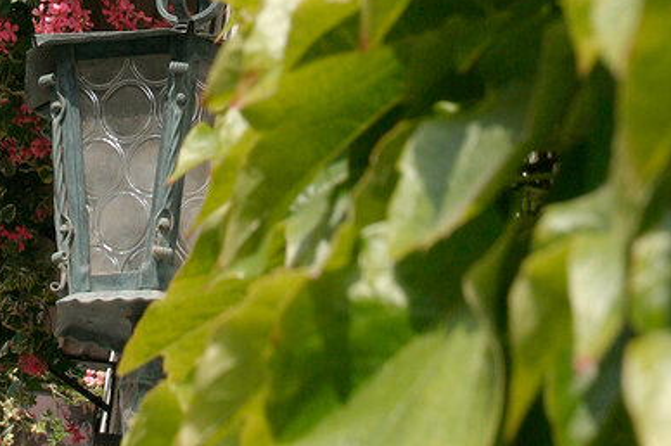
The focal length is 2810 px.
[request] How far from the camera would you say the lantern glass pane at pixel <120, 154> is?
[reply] Somewhere near 13.0 feet.
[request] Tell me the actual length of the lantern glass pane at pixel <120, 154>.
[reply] About 1.0 feet, I think.
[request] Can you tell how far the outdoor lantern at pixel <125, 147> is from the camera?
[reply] 13.0 feet.
